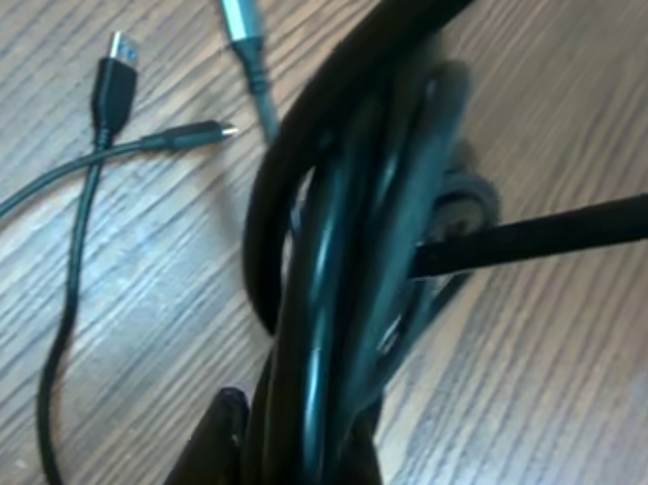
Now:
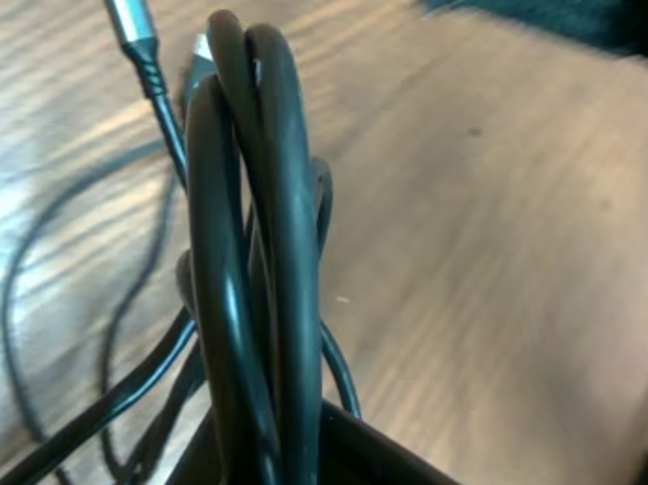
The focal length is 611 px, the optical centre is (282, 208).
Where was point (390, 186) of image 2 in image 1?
[520, 55]
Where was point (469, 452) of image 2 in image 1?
out of view
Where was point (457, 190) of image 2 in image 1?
[602, 45]
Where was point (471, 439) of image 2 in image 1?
out of view
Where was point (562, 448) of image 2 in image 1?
out of view
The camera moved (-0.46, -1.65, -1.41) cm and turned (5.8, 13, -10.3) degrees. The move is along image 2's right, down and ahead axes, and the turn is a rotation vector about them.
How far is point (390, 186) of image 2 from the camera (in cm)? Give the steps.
In image 1: (520, 55)
Lens distortion: small
Corrected for the turn = (520, 55) rotated by (-5.8, -13, 10.3) degrees = (385, 156)
Shift in y = 156 - 186 = -30 px
Pixels from centre = 156 - 208 = -52 px
Depth = (focal length * move down - pixels from centre * move ahead) / shift = (611 * (-1.65) - (-52) * (-1.41)) / (-30) = (-1008.15 - 73.32) / (-30) = -1081.47 / (-30) = 36.0 cm
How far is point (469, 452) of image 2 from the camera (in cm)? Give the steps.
In image 1: out of view, so can't triangulate
Estimated depth: about 33.2 cm
